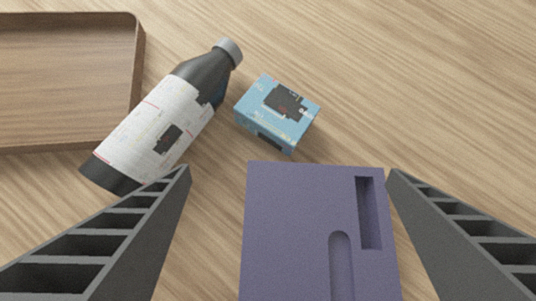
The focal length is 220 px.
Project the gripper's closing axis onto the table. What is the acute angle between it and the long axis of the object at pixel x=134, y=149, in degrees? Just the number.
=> 60
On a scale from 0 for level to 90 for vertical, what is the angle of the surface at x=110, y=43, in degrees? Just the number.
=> 0
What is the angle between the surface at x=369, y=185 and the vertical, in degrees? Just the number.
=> 1
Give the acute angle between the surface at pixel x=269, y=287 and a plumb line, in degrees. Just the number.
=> 90
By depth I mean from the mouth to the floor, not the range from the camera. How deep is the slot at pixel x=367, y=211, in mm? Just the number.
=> 17
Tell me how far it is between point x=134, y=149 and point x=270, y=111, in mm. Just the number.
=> 114
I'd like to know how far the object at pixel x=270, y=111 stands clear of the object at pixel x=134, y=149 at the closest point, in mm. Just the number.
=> 14
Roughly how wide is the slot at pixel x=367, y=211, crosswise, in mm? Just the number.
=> 18
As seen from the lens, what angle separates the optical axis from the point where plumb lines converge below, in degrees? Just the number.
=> 20
